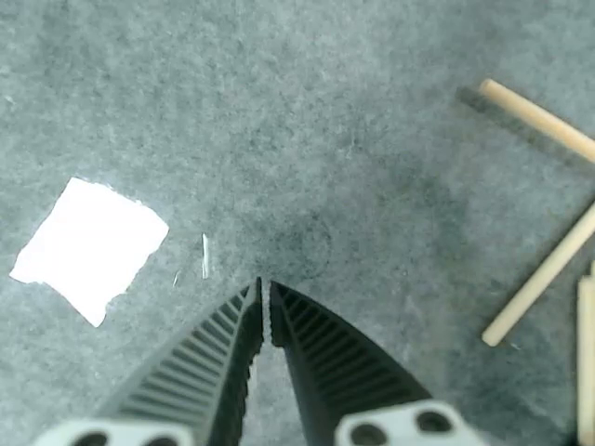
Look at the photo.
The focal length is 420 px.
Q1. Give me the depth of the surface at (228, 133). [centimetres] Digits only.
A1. 13.2

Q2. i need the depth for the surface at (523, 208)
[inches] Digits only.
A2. 5.8

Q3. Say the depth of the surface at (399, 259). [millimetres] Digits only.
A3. 147

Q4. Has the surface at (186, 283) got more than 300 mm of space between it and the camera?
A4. No

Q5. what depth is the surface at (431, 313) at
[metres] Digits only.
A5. 0.152

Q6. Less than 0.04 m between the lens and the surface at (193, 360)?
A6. No

